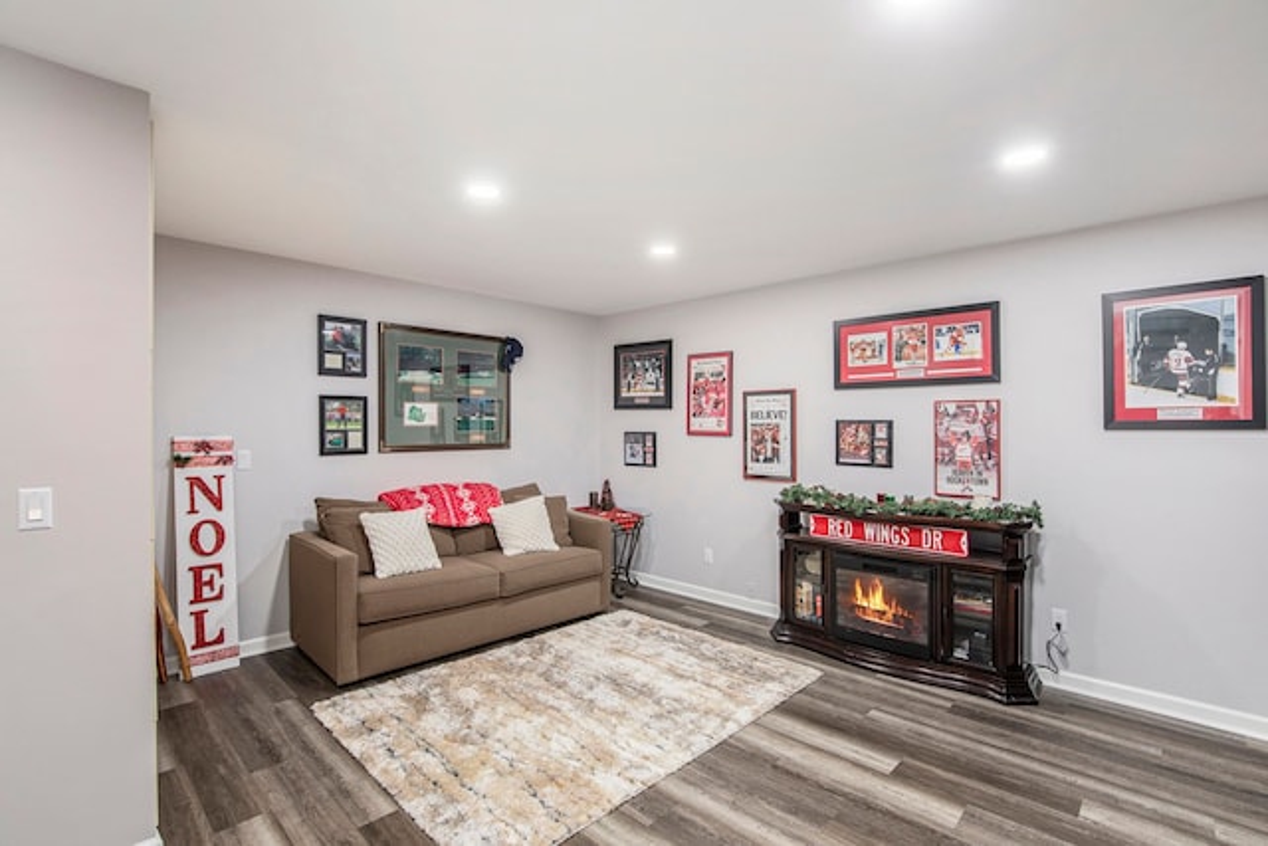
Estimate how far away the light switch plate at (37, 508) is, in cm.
178.1
